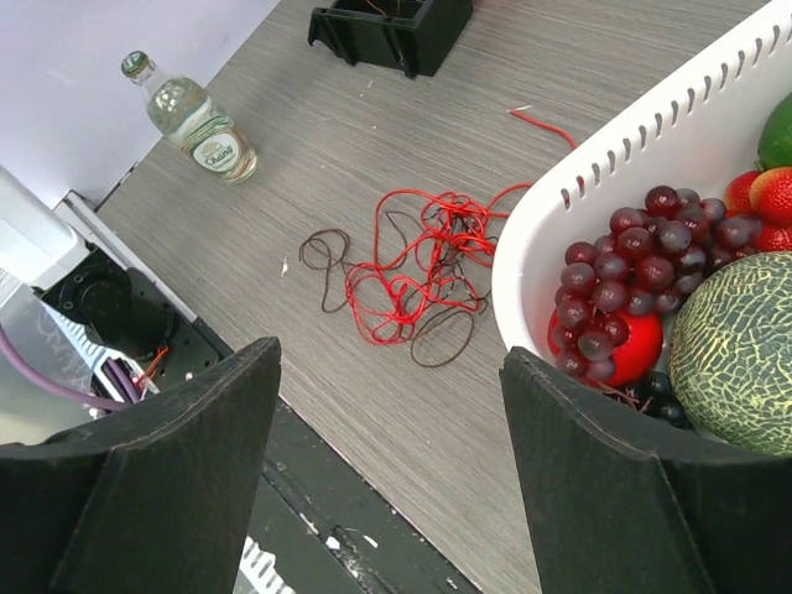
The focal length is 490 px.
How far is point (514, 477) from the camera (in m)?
0.37
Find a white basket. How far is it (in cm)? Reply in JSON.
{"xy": [688, 135], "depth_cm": 30.7}
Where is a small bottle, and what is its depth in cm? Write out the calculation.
Position in the image: (180, 105)
Opposite edges: (167, 137), (209, 95)
Size in pixels = sqrt((209 - 167)^2 + (137 - 95)^2) = 59 px
Real size: about 6.2 cm
Distance from the camera = focal length * real size / size in pixels = 490 * 6.2 / 59 = 51.5 cm
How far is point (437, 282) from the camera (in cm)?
44.1
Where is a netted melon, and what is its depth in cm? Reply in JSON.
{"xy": [730, 359], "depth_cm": 25.4}
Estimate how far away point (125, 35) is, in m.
0.63
